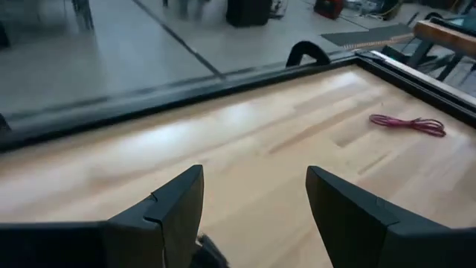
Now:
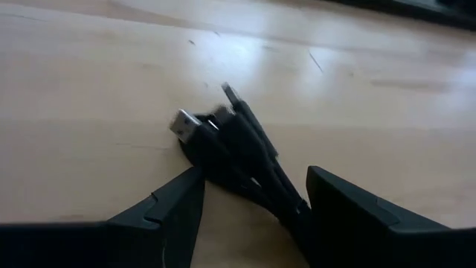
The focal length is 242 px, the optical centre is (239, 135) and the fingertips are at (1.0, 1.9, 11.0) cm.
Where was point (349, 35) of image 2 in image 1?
[248, 119]
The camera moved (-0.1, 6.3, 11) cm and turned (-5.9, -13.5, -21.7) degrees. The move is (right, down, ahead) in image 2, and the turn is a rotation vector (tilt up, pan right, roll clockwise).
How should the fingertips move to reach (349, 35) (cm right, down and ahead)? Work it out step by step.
Same point in image 1: (248, 119)
Lens distortion: small
Without the rotation = (248, 119) rotated by (5.9, 13.5, 21.7) degrees = (316, 109)
Disparity in y = 109 - 35 = 74 px
Pixels from centre = 109 - 135 = -26 px
Depth = (focal length · move down - pixels from centre · move ahead) / disparity = (242 · 6.3 - (-26) · 11) / 74 = (1524.6 - (-286)) / 74 = 1810.6 / 74 = 24.5 cm
Right of the camera ≈ 11.3 cm
Down from the camera ≈ -10.3 cm
Offset = (right, down, depth) - fingertips = (11.3, -10.3, 24.5) - (1.0, 1.9, 11.0) = (10.3, -12.2, 13.5) cm
Between the fingers? no
